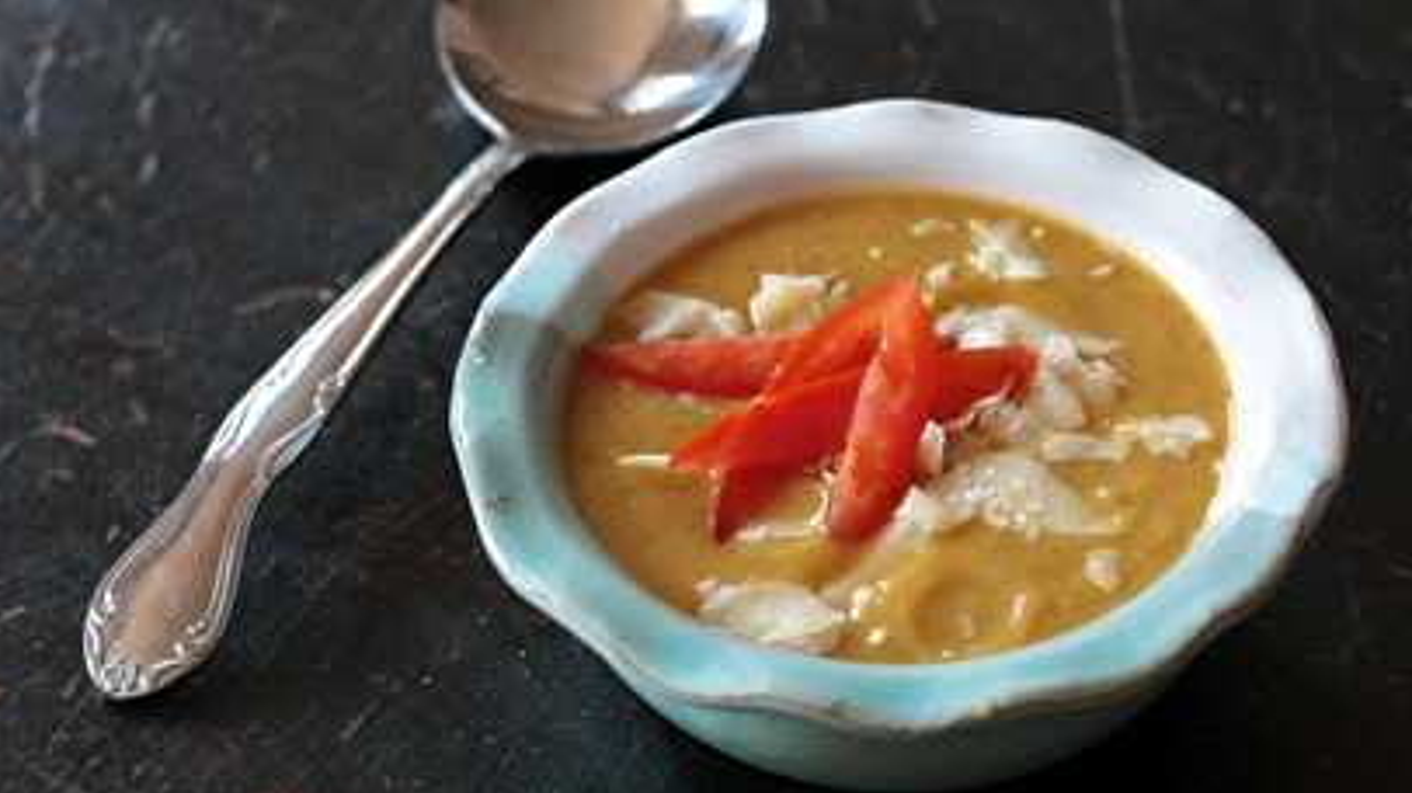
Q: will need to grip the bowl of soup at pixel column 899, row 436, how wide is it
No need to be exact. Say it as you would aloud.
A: Twelve centimetres
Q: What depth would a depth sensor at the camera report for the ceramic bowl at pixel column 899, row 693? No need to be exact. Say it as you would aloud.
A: Forty-five centimetres
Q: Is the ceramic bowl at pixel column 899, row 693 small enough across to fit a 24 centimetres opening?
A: Yes
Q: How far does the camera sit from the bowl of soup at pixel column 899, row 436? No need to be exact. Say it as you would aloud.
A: Forty-nine centimetres
